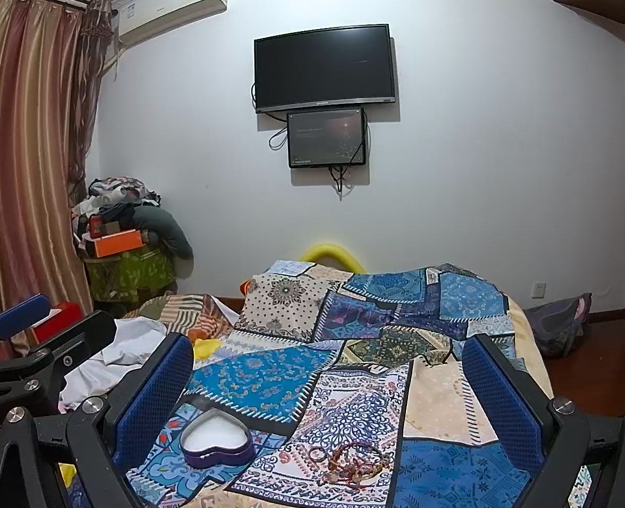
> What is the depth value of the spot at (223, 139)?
172 cm
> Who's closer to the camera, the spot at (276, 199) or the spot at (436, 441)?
the spot at (436, 441)
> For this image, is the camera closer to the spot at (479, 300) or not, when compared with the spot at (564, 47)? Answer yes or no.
yes
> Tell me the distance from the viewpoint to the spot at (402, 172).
155 cm
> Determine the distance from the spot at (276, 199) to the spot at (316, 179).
25 cm
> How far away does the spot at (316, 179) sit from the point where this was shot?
166 cm
